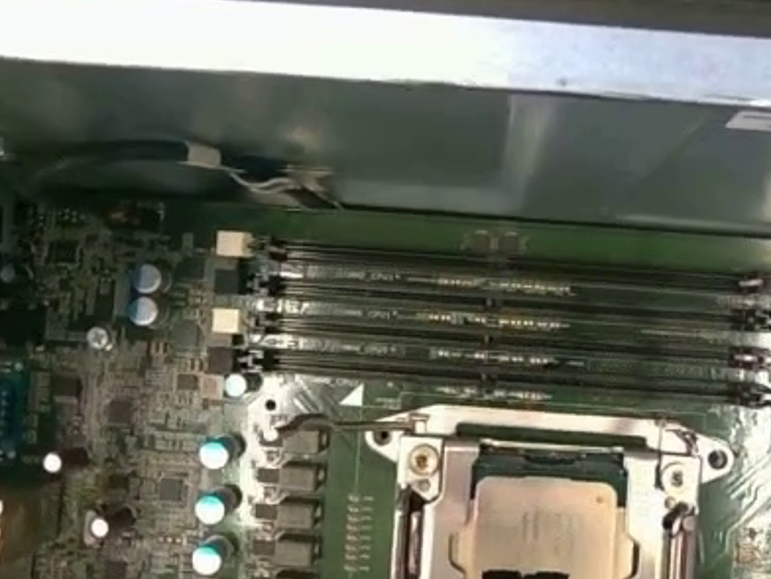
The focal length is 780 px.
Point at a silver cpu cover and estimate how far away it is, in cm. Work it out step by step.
Position in the image: (622, 542)
Edges: (394, 535), (692, 554)
Apparent span = √((692 - 394)² + (554 - 535)²) = 299 px
True span ≈ 8.1 cm
Depth = focal length × true span / apparent span = 780 × 8.1 / 299 = 21.1 cm
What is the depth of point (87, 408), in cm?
22.0
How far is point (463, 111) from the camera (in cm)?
13.0
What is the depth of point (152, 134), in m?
0.163
